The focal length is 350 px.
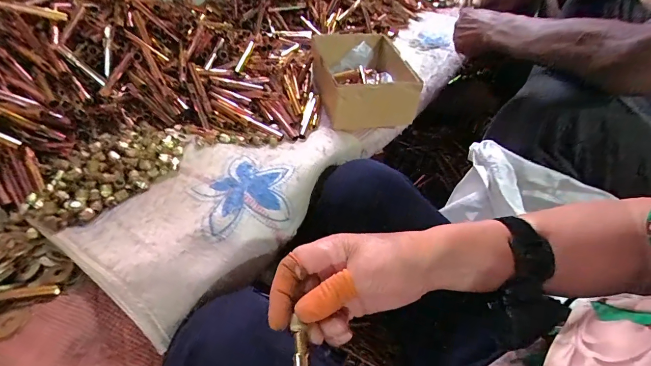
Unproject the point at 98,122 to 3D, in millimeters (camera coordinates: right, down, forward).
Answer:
(-298, -79, 460)

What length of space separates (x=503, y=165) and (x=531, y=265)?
21.1 cm

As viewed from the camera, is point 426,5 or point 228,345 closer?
point 228,345

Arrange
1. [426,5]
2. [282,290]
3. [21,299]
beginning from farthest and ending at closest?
[426,5] > [21,299] > [282,290]

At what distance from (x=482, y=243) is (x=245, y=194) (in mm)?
246

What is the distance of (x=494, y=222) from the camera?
0.30 metres

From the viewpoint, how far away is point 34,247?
35.4 centimetres

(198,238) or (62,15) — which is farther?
(62,15)

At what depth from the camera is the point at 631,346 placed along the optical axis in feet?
0.69

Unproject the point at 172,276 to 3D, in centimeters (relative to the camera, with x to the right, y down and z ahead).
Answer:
(-14.3, 8.7, 32.6)

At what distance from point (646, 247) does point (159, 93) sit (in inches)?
22.16

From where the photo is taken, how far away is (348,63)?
2.014 feet

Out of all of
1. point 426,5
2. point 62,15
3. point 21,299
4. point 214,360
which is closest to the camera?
point 214,360

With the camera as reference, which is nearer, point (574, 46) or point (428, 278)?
point (428, 278)

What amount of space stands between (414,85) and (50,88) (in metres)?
0.47

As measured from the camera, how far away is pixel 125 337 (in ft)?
1.02

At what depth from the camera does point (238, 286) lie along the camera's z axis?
35.3 cm

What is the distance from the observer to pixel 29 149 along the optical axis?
0.40m

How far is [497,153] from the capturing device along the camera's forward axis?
47.8 centimetres

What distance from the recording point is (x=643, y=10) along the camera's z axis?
0.85 m

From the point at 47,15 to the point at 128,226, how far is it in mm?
318

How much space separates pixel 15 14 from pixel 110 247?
1.122 feet

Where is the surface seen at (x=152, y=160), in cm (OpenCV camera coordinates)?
(-21.3, -2.7, 42.9)
